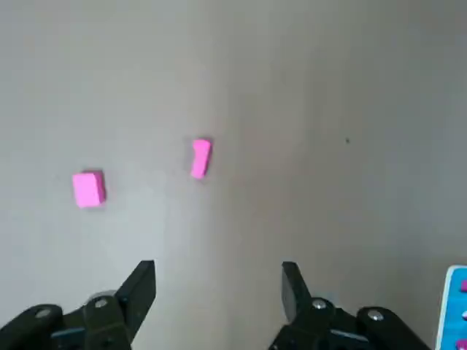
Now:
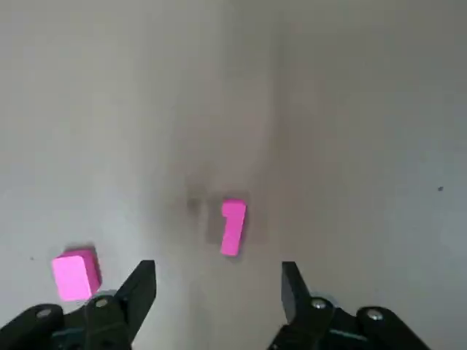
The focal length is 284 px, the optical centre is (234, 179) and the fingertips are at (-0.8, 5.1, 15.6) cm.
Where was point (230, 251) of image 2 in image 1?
[198, 174]
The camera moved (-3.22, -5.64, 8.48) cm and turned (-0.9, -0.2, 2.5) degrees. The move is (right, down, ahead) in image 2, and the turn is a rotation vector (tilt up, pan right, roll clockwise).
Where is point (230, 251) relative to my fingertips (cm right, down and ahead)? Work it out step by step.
Match in image 1: (198, 174)
Lens distortion: small
Corrected for the turn = (198, 174) rotated by (0.9, 0.2, -2.5) degrees = (199, 171)
Shift in y = 171 - 251 = -80 px
Pixels from centre = 171 - 179 = -8 px
Depth = (focal length * move down - pixels from centre * move ahead) / shift = (284 * (-5.64) - (-8) * 8.48) / (-80) = (-1601.76 - (-67.84)) / (-80) = -1533.92 / (-80) = 19.2 cm
Right of the camera = (x - centre x) * depth / focal length = (230 - 234) * 19.2 / 284 = -0.3 cm
Down from the camera = (y - centre y) * depth / focal length = (251 - 179) * 19.2 / 284 = 4.9 cm
From the fingertips = (right, down, depth) - fingertips = (-0.3, 4.9, 19.2) - (-0.8, 5.1, 15.6) = (0.5, -0.2, 3.6) cm
Between the fingers? no
